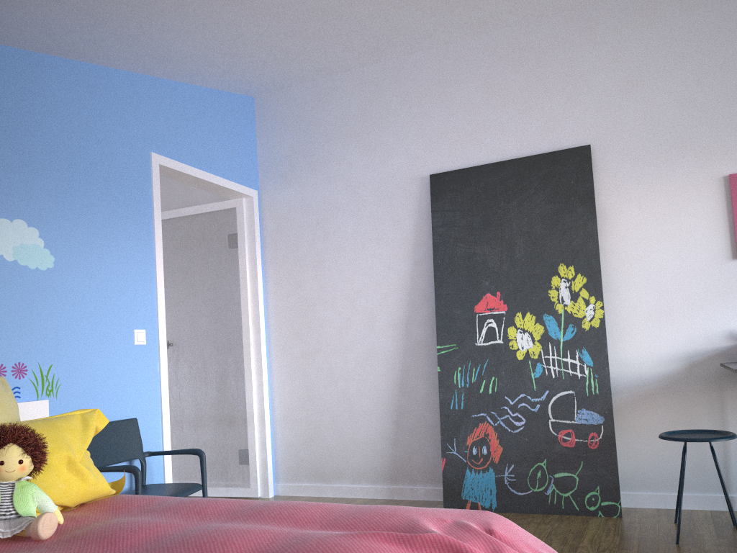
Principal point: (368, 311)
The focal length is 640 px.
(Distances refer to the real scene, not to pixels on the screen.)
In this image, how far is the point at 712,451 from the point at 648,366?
0.68 m

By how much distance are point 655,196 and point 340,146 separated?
1997mm

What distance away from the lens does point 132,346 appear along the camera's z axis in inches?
131

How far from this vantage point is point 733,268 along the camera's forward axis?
330cm

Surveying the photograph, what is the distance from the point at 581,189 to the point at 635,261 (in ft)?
1.62

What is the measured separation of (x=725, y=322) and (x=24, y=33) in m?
3.59

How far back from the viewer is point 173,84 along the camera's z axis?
381cm

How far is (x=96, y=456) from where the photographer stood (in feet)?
9.68

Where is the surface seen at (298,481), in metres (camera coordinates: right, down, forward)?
(-0.48, 1.15, 4.32)

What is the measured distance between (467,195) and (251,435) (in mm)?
2142

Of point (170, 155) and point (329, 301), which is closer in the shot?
point (170, 155)

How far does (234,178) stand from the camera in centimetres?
429

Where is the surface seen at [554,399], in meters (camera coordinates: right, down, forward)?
(1.02, 0.48, 3.48)

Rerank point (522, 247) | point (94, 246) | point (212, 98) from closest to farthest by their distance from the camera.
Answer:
point (94, 246) → point (522, 247) → point (212, 98)

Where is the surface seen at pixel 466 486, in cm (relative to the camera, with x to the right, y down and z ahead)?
(56, 99, 362)

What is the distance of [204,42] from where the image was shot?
126 inches

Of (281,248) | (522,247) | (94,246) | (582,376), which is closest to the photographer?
(94,246)

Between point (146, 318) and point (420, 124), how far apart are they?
205 cm

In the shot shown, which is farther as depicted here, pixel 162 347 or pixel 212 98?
pixel 212 98

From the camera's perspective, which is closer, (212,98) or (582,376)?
(582,376)

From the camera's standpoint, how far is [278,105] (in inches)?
178

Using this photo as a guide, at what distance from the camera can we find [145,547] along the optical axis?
1.60 metres

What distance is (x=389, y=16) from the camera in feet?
10.8
